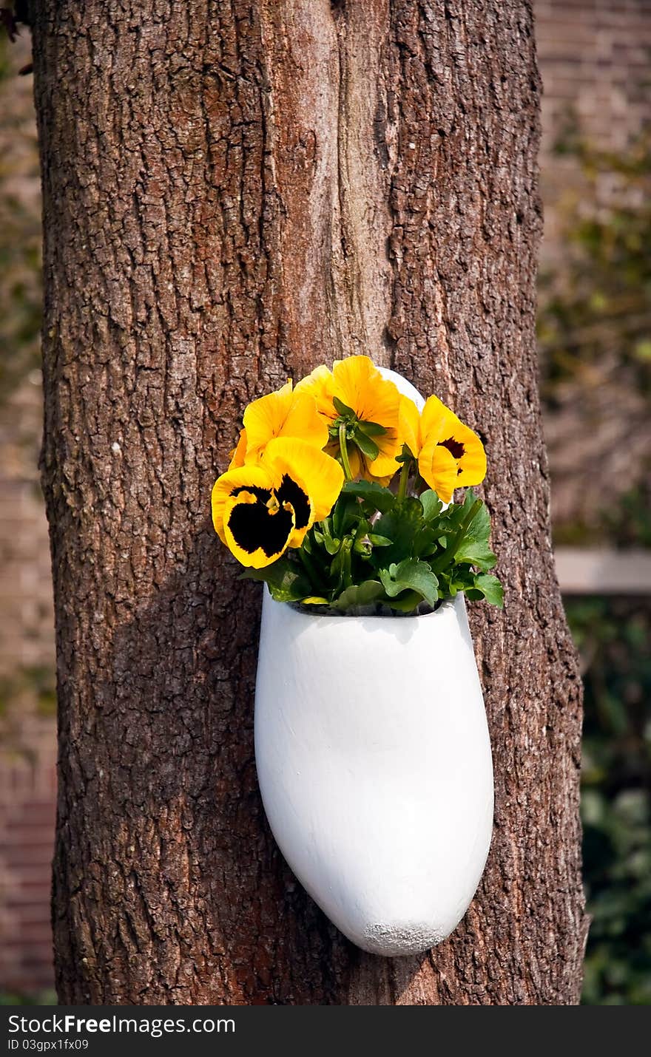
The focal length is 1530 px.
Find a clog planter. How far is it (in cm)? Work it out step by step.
Position in the image: (370, 648)
Endpoints: (340, 361), (395, 953)
Size in the image = √((395 − 340)² + (953 − 361)²) = 595 px
Real size ≈ 28.5 cm
Depth = focal length × real size / size in the image = 1530 × 28.5 / 595 = 73.3 cm
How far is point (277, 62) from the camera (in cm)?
79.5
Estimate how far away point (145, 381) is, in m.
0.804
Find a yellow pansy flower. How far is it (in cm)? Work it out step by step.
Position in the image: (274, 500)
Endpoints: (223, 542), (327, 454)
Size in the image = √((327 − 223)² + (542 − 454)²) = 136 px
Real size ≈ 6.4 cm
Depth = focal length × real size / size in the image = 1530 × 6.4 / 136 = 72.0 cm
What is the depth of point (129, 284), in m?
0.807
